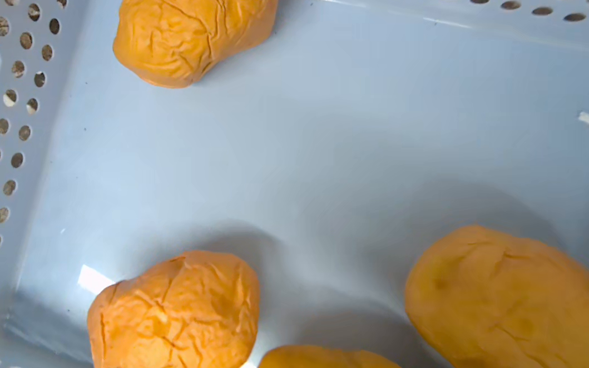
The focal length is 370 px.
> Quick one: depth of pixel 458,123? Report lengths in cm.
21.1 cm
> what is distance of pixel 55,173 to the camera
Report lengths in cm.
21.6 cm
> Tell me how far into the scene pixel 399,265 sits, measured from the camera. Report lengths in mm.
207 mm
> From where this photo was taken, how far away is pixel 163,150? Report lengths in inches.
8.5 in
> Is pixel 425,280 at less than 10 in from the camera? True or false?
true
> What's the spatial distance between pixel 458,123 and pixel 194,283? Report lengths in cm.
15.8 cm
